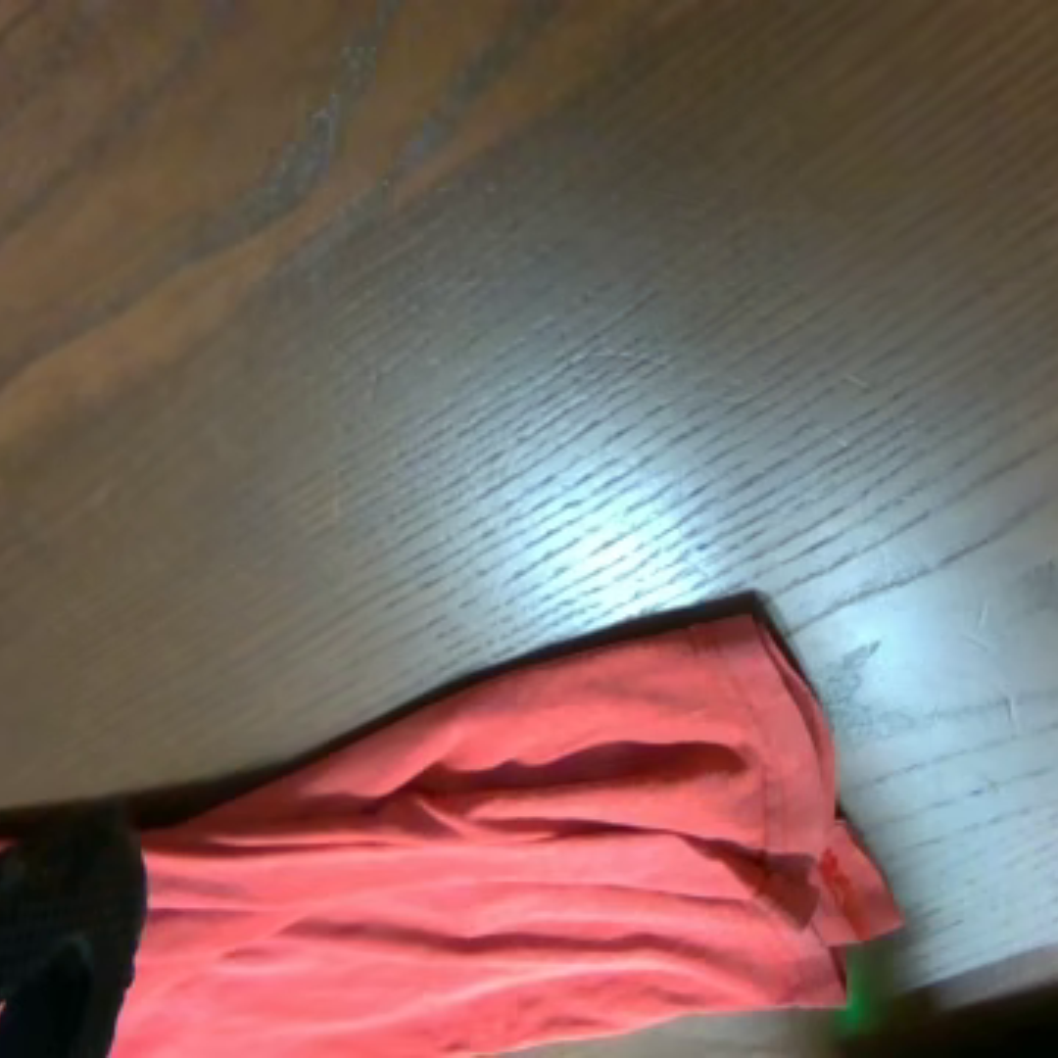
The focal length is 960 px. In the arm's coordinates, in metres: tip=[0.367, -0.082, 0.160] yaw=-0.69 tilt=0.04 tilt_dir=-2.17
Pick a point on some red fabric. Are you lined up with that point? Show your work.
Red fabric: at (562, 868)
Spot straight below the gripper: (604, 360)
Gap right in the image ≈ -0.014 m
Gap up in the image ≈ -0.179 m
Image right, in the arm's axes = (cos(yaw), sin(yaw)) = (cos(-0.69), sin(-0.69)) = (0.771, -0.637)
Image up, in the arm's axes = (-sin(yaw), cos(yaw)) = (0.637, 0.771)
Move = gap right × image right + gap up × image up = -0.014 × (0.771, -0.637) + (-0.179) × (0.637, 0.771) = (-0.125, -0.129) m
Target = tip + move = (0.367, -0.082) + (-0.125, -0.129) = (0.242, -0.211) m
Length of the move = √((-0.125)² + (-0.129)²) = 0.180 m
Lined up (within 0.02 m)? 0.180 ≥ 0.02, so no
